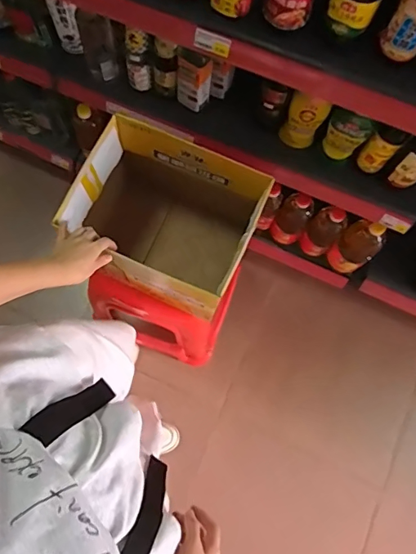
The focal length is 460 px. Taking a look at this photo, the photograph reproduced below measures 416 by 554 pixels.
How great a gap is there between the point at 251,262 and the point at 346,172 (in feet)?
1.683

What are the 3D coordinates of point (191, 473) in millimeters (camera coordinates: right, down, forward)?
(-47, 540, 1295)

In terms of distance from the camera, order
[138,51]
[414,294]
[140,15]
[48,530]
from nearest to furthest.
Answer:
[48,530] < [140,15] < [138,51] < [414,294]

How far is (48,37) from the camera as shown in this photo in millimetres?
1019

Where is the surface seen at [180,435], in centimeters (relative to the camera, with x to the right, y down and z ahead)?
(-8.1, 45.0, 132.8)

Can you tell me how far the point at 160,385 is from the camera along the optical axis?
1.354 meters

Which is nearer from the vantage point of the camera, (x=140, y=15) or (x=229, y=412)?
(x=140, y=15)

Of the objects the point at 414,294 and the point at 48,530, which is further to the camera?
the point at 414,294

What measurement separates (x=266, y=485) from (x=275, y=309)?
498mm

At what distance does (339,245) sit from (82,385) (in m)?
0.835

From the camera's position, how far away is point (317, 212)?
118.2 centimetres

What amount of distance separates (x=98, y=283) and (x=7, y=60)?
58.2 centimetres

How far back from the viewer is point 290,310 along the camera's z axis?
1440 millimetres

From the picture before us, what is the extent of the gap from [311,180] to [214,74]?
325 mm

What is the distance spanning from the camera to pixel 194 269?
94.5cm

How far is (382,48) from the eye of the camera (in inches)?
27.01

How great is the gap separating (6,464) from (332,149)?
0.858 metres

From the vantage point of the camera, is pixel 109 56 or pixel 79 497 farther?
pixel 109 56

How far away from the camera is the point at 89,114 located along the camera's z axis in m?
1.142

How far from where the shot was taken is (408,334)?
1344 millimetres

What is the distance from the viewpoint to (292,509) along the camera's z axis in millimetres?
1293

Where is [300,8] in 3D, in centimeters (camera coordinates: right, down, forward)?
(13.4, -38.9, 65.5)

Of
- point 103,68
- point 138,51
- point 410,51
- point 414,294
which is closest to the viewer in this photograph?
point 410,51
